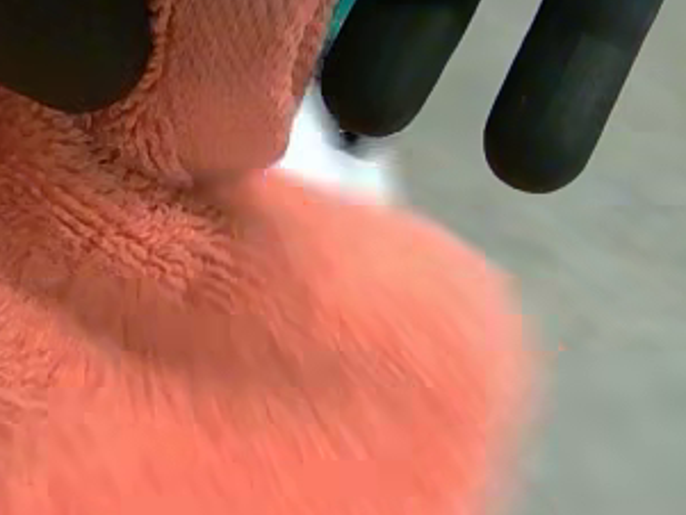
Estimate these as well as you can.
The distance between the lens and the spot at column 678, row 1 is 0.778 metres.
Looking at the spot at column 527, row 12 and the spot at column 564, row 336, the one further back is the spot at column 527, row 12.
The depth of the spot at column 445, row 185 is 0.787 metres.
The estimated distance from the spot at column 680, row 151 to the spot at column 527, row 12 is 0.204 metres.
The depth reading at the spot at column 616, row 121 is 0.752 metres.
